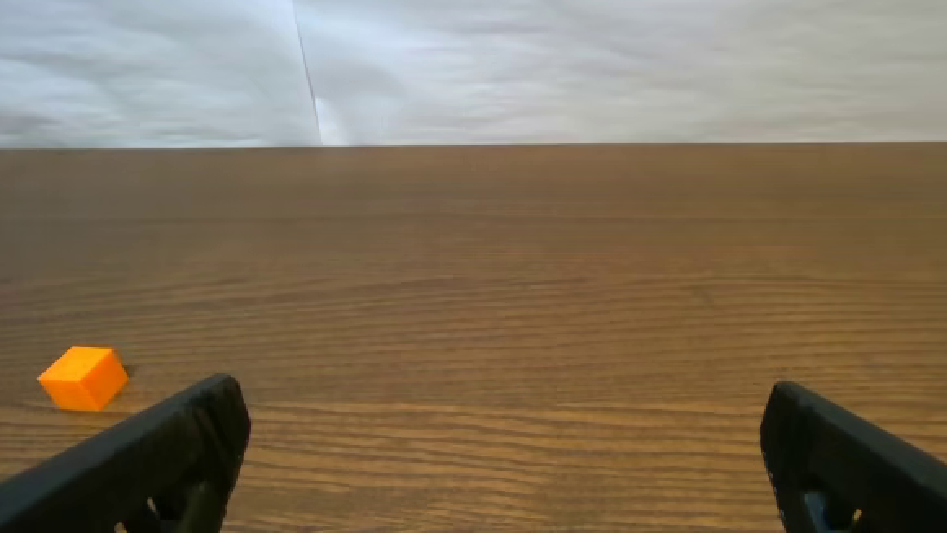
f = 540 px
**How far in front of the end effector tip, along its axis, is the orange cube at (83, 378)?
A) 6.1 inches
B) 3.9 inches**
A

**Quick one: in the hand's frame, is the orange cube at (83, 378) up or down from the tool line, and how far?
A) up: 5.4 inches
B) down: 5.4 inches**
B

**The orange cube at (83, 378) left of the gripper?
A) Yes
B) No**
A

